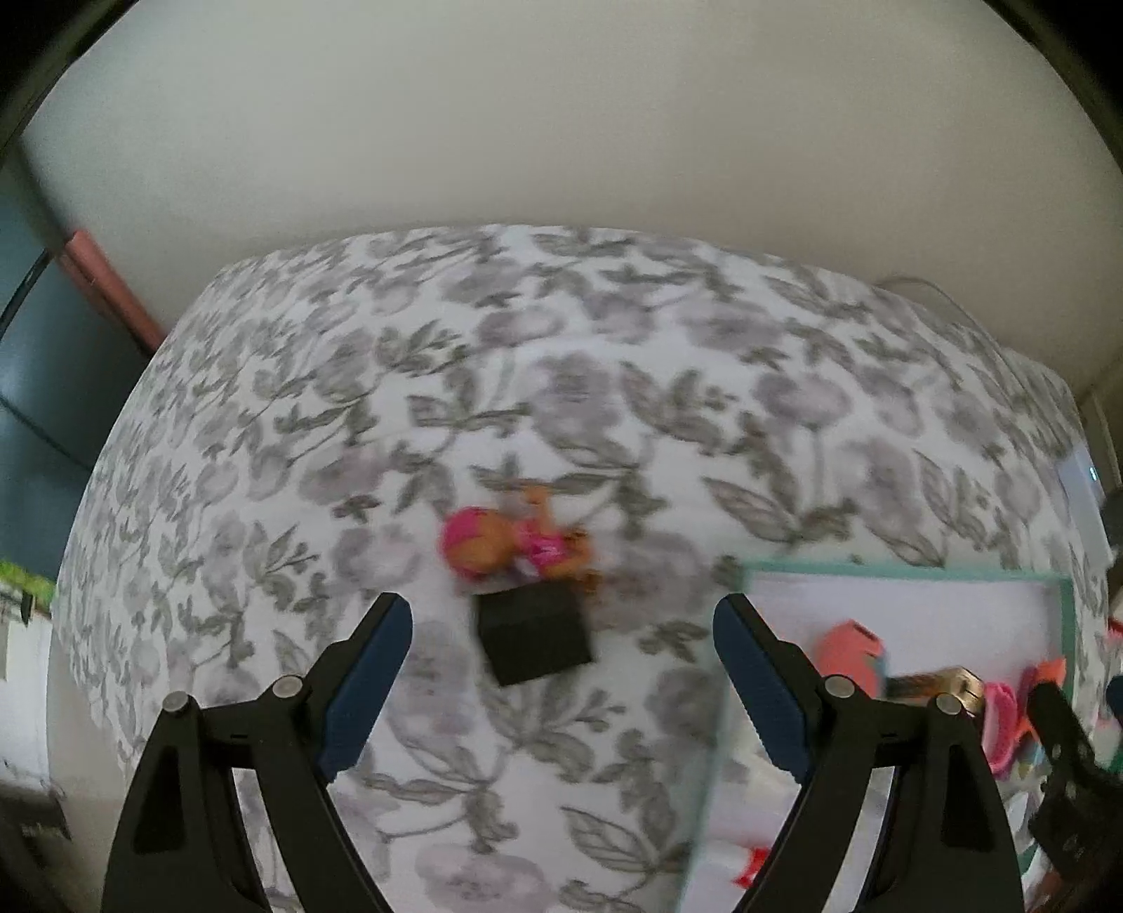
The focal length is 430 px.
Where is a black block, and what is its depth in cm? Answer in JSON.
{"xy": [532, 632], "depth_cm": 17.7}
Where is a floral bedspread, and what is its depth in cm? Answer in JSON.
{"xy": [707, 407], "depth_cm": 25.3}
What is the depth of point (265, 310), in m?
0.40
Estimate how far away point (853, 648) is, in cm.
15.7
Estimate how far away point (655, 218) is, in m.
0.35
